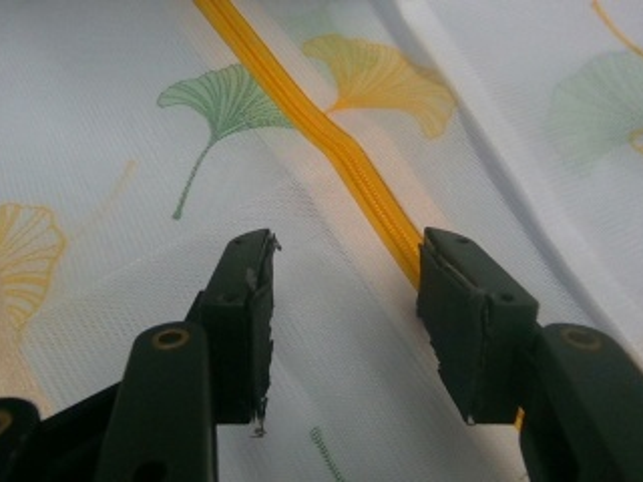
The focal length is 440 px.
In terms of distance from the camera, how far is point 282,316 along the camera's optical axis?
0.108 m

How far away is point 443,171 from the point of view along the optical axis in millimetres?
123

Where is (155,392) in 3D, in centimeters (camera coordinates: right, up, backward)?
(-2.3, -2.1, -5.9)

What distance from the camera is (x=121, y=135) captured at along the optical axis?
13.3 cm

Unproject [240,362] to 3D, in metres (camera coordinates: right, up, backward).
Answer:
(-0.014, -0.021, -0.073)

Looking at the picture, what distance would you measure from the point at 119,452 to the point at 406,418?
0.065 metres

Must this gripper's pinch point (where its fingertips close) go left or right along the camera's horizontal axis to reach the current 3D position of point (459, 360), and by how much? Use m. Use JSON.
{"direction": "right", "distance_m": 0.018}

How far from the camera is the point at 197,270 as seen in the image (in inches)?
4.45

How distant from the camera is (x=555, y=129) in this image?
0.417 feet

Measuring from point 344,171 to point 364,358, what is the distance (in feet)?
0.169

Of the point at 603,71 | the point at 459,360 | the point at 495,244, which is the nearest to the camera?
the point at 459,360

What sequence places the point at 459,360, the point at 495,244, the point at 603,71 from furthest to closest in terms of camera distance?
the point at 603,71 > the point at 495,244 > the point at 459,360

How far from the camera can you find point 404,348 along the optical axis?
4.09 inches

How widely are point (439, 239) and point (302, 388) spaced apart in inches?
1.83

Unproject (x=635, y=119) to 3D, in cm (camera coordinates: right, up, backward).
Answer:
(9.0, 3.5, -12.7)

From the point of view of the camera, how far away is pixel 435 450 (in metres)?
0.095

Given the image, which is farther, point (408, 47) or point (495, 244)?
point (408, 47)

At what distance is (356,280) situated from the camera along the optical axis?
0.111 meters

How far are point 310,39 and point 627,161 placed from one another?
0.102 meters

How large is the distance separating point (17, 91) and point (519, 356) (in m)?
0.168

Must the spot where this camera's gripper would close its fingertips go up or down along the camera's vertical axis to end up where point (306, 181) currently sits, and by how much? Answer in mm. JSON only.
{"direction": "up", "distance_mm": 25}

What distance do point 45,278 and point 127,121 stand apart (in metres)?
0.053

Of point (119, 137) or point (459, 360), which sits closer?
point (459, 360)

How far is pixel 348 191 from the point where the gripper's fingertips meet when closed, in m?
0.024

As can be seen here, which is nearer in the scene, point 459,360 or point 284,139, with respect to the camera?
point 459,360

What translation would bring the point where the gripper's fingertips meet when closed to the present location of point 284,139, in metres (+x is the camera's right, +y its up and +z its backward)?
(-0.017, 0.038, -0.016)

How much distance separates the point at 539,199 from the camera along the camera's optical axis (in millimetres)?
118
